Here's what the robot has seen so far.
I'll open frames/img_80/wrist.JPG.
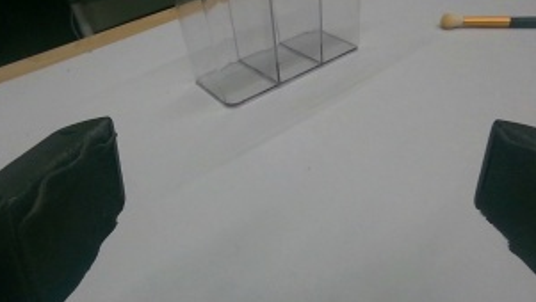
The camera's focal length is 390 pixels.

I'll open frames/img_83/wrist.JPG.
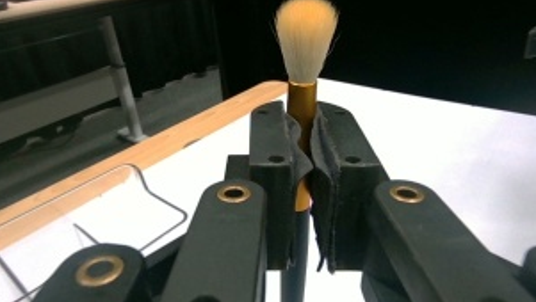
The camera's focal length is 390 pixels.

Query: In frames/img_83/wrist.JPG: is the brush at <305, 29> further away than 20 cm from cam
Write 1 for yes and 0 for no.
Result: 0
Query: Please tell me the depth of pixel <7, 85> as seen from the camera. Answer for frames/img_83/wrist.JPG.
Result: 150.7 cm
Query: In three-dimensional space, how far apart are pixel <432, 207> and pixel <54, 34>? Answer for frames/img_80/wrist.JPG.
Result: 163.2 cm
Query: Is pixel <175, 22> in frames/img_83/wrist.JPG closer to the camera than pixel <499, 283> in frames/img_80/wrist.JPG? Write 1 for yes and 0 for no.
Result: 0
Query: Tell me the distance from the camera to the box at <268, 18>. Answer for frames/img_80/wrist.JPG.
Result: 25.2 cm
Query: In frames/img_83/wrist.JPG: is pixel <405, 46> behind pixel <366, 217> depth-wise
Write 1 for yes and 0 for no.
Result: 1
